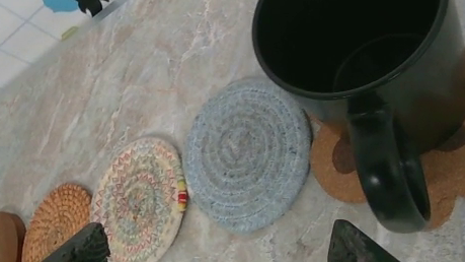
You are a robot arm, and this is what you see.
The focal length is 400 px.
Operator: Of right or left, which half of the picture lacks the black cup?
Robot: left
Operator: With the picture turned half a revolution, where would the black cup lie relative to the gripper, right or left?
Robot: left
